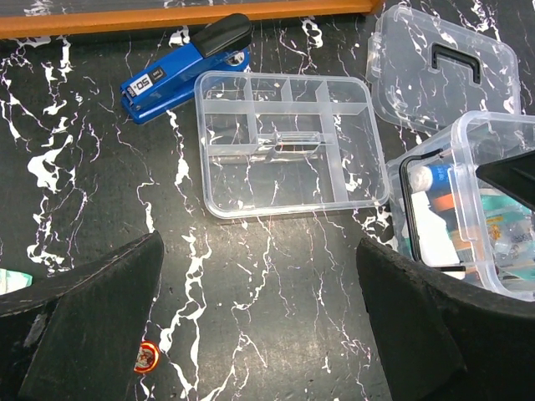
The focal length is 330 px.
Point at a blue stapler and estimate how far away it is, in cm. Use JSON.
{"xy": [164, 85], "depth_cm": 31.2}
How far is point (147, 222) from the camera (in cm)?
31.5
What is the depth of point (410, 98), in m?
0.43
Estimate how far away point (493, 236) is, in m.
0.36
